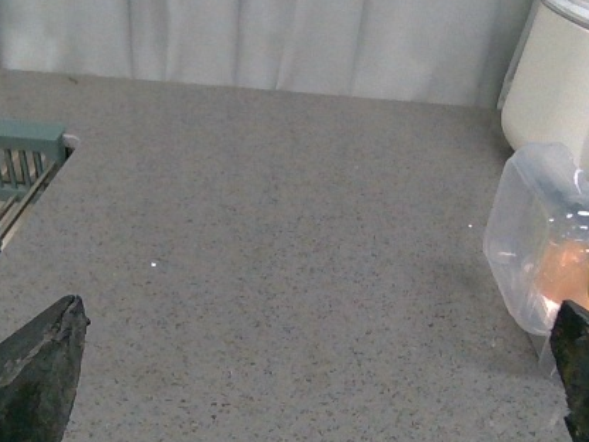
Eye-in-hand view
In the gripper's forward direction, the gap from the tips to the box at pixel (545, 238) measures 204 mm.
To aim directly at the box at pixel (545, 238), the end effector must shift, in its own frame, down.
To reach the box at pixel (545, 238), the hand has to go right.
